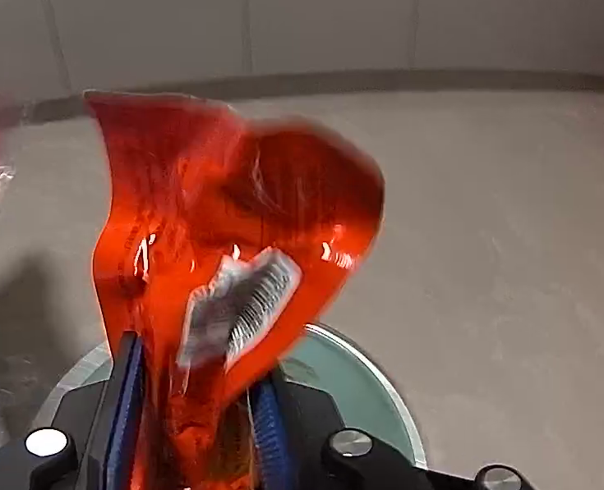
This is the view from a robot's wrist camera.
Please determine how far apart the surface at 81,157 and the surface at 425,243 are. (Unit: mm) 742 millimeters
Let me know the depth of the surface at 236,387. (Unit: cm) 9.6 centimeters
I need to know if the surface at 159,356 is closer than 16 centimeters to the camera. Yep
